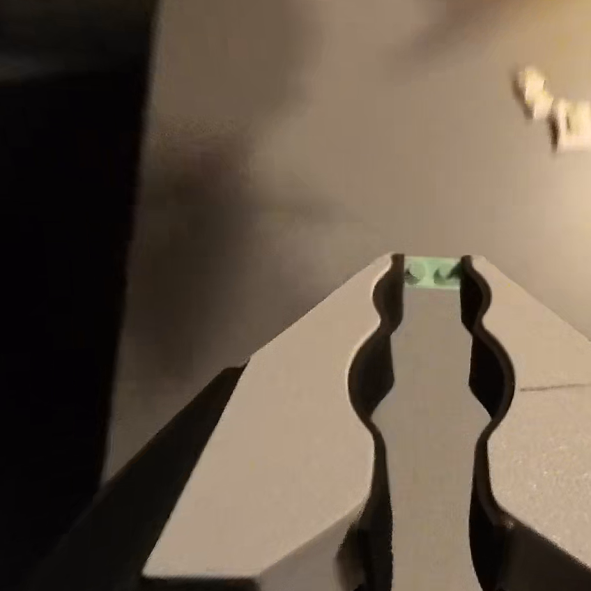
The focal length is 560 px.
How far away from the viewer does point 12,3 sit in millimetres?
370

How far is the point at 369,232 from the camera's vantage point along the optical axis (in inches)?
7.99

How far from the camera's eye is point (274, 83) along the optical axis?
0.228m

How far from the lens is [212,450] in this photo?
0.280 feet

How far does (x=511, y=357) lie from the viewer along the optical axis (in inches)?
3.60

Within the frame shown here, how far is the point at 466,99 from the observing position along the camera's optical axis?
0.701 feet

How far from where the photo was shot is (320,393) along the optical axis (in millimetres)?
92

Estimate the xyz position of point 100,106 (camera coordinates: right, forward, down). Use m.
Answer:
(-0.103, 0.360, -0.107)

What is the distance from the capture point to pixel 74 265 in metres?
0.319

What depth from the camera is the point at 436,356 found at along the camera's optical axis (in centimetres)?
18.5
